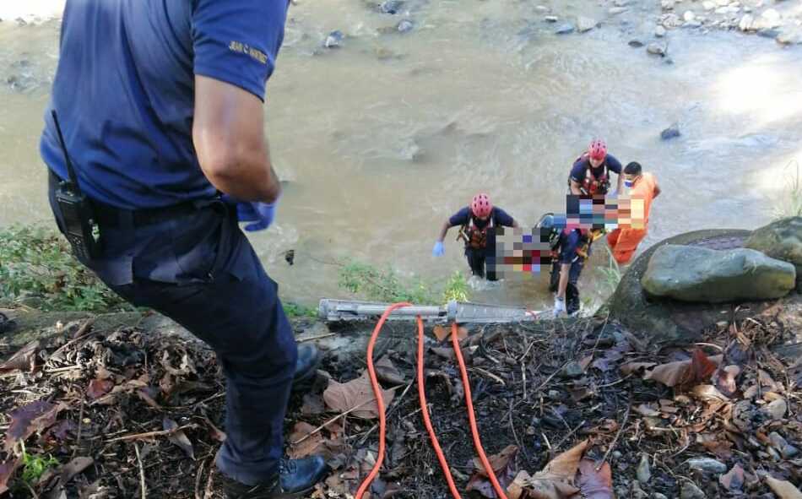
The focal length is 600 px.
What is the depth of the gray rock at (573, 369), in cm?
267.6
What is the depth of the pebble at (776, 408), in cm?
235.4
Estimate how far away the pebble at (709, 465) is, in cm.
217.6
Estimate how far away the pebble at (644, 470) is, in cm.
219.7
